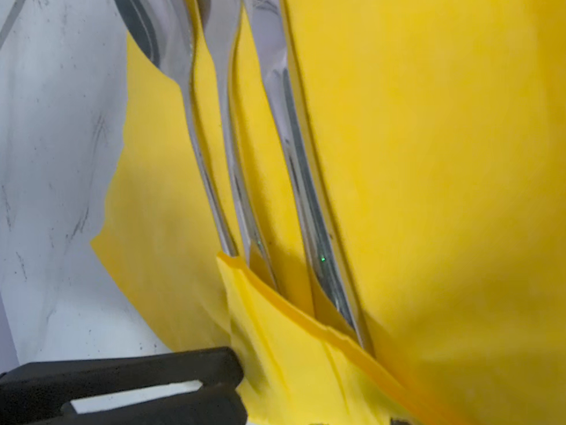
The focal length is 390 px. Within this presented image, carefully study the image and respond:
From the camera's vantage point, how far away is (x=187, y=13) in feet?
0.46

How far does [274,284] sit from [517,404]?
0.08 meters

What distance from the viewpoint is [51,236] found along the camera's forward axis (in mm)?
340

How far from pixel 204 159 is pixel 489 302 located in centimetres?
11.0

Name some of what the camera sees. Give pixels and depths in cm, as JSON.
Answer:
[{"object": "spoon", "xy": [148, 15], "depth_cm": 14.5}, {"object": "knife", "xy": [263, 15], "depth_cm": 11.5}, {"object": "fork", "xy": [214, 4], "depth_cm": 13.3}]

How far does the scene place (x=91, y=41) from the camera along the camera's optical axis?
0.703 ft

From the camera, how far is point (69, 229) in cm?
30.3

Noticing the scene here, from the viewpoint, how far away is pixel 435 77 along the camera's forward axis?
7.9 cm

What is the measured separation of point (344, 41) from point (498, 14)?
0.126ft

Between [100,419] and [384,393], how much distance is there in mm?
81

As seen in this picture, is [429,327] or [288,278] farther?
[288,278]

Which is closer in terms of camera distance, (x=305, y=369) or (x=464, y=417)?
(x=464, y=417)

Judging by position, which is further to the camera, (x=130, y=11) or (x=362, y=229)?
(x=130, y=11)

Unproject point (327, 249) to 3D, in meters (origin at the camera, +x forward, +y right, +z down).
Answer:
(0.112, 0.014, 0.010)

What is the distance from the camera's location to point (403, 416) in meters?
0.10

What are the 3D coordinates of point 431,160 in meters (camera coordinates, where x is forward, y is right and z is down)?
(0.084, 0.034, -0.011)

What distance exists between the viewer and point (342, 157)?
104 millimetres

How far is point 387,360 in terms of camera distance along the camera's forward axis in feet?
0.34
